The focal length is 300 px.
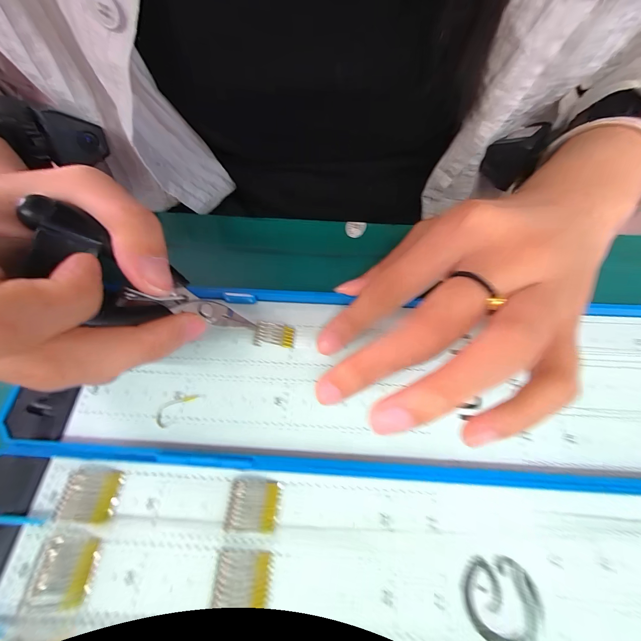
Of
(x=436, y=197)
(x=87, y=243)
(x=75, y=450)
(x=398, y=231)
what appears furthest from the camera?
(x=436, y=197)

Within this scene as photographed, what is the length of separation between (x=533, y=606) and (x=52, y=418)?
22.1 cm

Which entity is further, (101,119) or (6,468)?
(101,119)

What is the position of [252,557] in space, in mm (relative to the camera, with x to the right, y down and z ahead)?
(-27, 95, 120)

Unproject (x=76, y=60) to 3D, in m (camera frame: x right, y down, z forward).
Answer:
(-0.144, -0.153, 0.175)

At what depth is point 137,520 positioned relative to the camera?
12.7cm

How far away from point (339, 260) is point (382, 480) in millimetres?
123

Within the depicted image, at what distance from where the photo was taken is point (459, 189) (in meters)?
0.253

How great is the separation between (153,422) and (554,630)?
185mm

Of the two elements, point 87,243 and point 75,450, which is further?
point 75,450

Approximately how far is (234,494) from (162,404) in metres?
0.057

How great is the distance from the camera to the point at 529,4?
5.32 inches

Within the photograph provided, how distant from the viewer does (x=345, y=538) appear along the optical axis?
0.411 ft

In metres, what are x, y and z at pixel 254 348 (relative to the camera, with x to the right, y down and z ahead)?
(-0.036, 0.015, 0.160)

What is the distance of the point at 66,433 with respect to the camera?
142 mm

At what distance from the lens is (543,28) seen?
137 millimetres

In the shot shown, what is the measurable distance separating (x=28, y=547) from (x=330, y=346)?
5.99 inches

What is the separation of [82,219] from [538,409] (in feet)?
0.589

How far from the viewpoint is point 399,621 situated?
11.4 centimetres

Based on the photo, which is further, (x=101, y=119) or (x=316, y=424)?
(x=101, y=119)

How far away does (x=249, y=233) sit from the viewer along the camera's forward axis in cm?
20.2

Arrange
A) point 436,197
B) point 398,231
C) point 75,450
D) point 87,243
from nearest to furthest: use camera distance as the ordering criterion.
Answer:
point 87,243 < point 75,450 < point 398,231 < point 436,197

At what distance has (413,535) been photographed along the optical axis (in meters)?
0.126
